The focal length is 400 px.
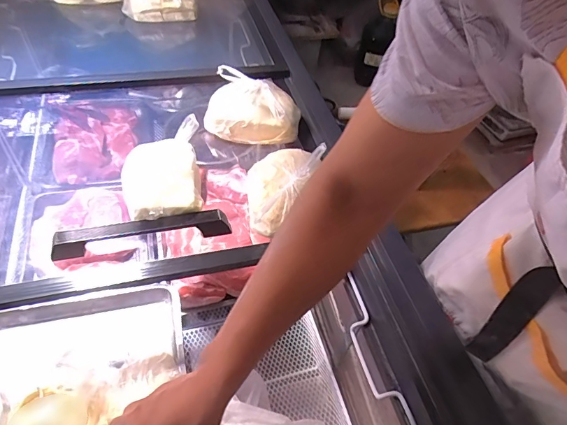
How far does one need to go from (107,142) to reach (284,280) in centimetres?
105.3

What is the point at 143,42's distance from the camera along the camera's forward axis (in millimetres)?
1179

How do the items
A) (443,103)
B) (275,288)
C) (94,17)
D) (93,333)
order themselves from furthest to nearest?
1. (94,17)
2. (93,333)
3. (275,288)
4. (443,103)

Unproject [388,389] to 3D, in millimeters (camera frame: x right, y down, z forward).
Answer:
(151, 255, 580)

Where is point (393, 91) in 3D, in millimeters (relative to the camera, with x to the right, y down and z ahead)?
(83, -91, 305)

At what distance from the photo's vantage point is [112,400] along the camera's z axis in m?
0.607

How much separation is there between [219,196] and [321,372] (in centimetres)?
53.9

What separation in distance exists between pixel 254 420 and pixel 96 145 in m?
0.906

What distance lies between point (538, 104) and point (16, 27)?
4.438 ft

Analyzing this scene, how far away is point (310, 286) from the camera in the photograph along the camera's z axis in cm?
42.0

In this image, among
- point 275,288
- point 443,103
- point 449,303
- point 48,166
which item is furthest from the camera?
point 48,166

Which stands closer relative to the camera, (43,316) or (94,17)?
(43,316)

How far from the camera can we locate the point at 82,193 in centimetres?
104.1

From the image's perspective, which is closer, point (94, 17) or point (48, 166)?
point (48, 166)

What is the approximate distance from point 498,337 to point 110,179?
3.256ft

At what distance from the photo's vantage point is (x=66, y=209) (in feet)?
3.278

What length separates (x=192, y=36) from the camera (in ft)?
4.081

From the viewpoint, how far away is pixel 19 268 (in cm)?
95.3

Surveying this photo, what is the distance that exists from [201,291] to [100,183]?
47.5 cm

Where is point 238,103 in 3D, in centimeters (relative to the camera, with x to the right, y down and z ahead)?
(-8.9, -21.4, 78.6)

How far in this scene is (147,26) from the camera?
1149 mm

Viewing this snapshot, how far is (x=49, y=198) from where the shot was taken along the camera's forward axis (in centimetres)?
103.5

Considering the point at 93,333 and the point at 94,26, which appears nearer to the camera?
the point at 93,333
